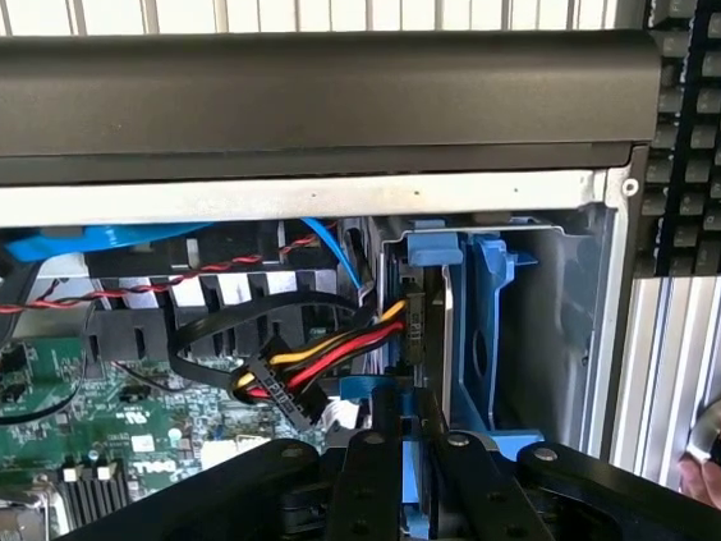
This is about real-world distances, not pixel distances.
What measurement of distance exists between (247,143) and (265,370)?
0.197 ft

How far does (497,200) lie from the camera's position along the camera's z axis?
142 mm

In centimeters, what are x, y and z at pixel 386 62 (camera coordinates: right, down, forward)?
(0.7, -5.5, 13.1)

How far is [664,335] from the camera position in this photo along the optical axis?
355 mm

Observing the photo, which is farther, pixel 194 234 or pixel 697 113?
pixel 697 113

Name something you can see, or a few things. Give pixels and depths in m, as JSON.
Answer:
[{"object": "disk", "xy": [434, 333], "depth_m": 0.172}]

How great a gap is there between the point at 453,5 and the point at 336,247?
0.182 metres

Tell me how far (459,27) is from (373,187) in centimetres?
20.3

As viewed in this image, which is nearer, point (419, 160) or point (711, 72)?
point (419, 160)

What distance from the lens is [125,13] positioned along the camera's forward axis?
11.06 inches

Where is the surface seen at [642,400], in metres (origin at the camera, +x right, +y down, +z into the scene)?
(0.210, 0.097, 0.370)

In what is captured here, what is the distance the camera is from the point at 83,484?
0.330m

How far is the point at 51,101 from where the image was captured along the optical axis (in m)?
0.127

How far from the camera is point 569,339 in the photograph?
7.49 inches

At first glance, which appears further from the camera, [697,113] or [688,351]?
[688,351]

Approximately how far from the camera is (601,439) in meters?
0.170

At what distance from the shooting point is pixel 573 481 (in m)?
0.094

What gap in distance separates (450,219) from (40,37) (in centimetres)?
12.7
